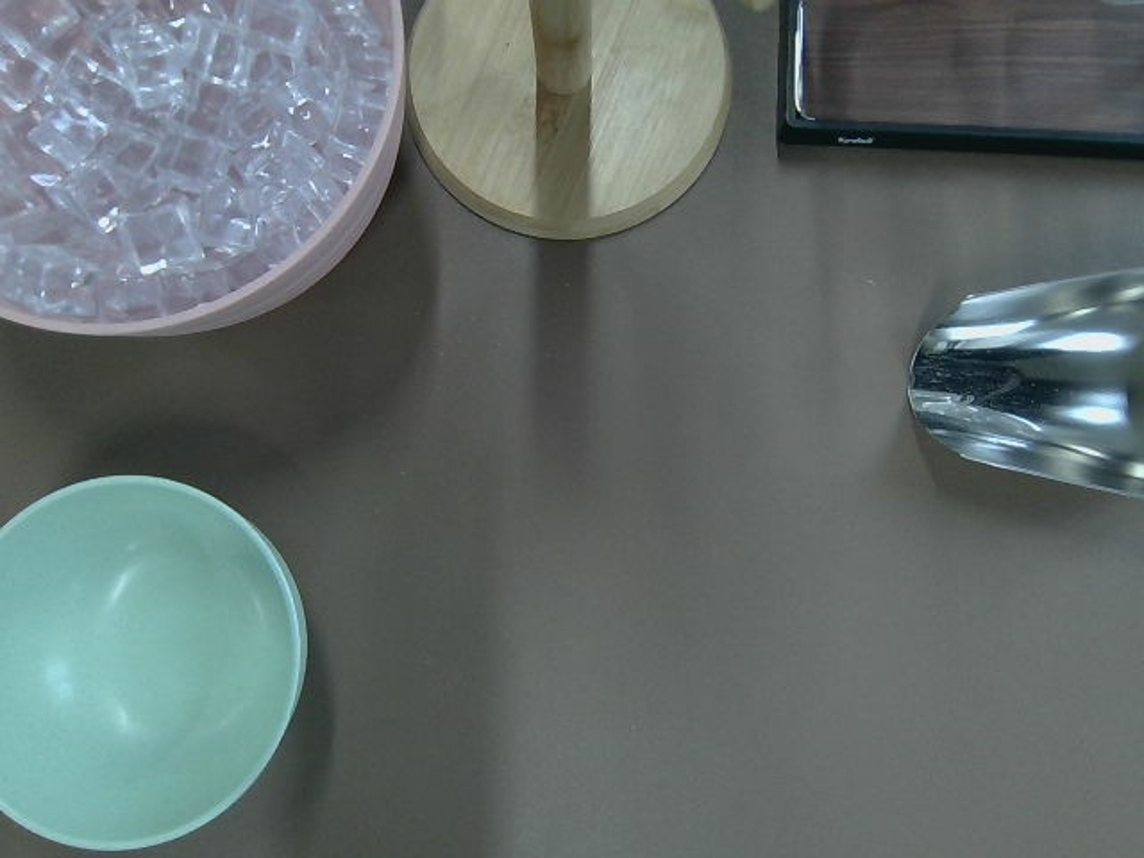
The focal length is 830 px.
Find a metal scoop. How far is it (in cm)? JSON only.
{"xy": [1037, 385], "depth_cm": 34.8}
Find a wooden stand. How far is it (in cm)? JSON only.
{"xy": [569, 109], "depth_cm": 37.6}
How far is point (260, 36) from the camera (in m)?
0.331
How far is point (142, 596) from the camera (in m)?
0.365
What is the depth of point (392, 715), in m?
0.360
